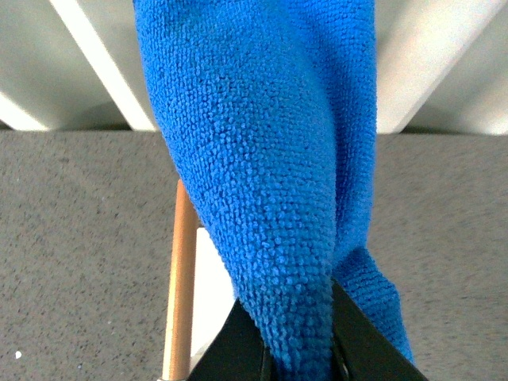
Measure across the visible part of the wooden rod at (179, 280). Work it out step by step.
Real span ≈ 1.3 cm
Edge pixels: (170, 280), (194, 281)
Apparent span = √((194 − 170)² + (281 − 280)²) = 24 px
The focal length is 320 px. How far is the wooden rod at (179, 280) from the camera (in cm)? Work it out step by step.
Depth = focal length × real span / apparent span = 320 × 1.3 / 24 = 17.3 cm
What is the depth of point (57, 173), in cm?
36.4
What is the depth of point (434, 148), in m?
0.38
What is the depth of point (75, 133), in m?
0.38
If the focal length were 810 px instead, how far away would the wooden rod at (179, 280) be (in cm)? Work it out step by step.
Depth = focal length × real span / apparent span = 810 × 1.3 / 24 = 43.9 cm
